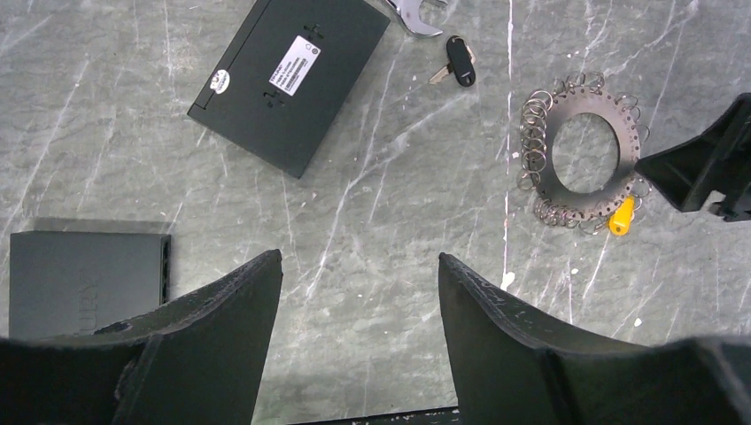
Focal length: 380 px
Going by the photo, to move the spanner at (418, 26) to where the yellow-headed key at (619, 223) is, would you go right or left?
Right.

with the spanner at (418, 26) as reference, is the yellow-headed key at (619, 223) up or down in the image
Down.

